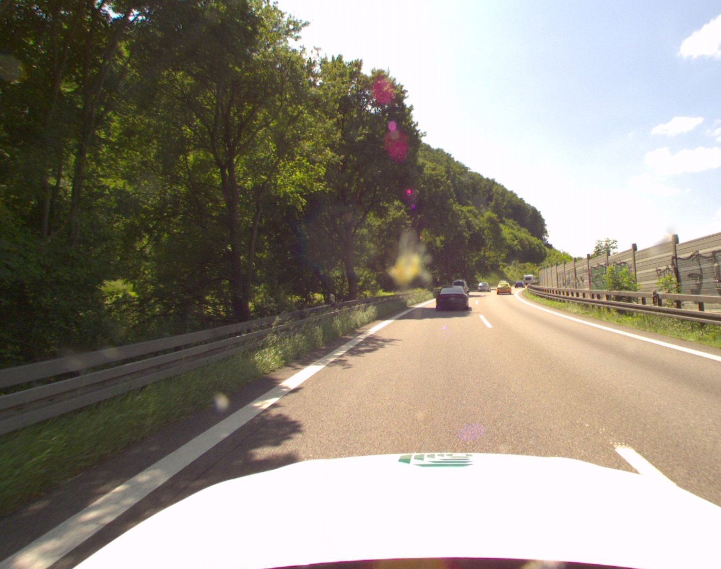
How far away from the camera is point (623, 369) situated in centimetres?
743

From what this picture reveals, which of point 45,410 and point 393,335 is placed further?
point 393,335

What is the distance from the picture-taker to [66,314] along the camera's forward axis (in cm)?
955

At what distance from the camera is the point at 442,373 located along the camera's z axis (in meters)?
7.55

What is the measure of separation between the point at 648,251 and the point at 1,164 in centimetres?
2099

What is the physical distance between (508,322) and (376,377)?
456 inches

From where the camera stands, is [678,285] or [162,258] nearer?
[678,285]

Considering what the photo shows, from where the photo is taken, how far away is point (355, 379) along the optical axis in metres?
7.44

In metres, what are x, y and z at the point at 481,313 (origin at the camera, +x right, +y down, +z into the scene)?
(6.41, 1.49, 23.08)

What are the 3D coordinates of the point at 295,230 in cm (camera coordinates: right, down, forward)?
(-363, -325, 2841)

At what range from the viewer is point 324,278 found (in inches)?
1150

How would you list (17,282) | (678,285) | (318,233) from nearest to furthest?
(17,282) < (678,285) < (318,233)

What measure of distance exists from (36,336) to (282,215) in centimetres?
1779

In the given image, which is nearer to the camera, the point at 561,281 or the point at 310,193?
the point at 310,193

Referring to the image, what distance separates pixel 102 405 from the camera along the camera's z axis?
18.1 ft

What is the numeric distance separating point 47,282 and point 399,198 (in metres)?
26.0

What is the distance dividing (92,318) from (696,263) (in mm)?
17573

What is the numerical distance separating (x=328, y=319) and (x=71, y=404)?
29.4ft

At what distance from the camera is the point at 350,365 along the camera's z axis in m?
8.96

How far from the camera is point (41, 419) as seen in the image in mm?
4472

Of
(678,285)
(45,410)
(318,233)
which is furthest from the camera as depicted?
(318,233)

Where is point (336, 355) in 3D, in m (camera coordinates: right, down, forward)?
(-0.43, 1.53, 10.24)

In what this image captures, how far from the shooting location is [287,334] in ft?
33.6
